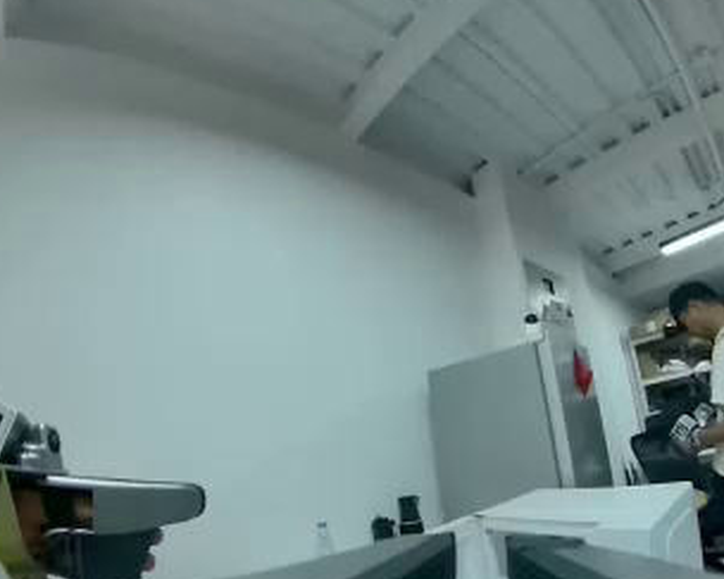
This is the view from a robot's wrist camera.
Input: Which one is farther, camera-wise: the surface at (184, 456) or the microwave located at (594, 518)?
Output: surface at (184, 456)
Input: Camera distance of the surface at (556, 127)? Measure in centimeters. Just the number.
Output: 199.6
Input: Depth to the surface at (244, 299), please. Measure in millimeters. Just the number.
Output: 1306
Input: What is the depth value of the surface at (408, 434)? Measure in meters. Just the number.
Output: 1.375
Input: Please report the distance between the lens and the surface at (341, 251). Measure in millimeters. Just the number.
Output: 1610
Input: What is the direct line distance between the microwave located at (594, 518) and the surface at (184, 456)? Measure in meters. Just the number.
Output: 1.085
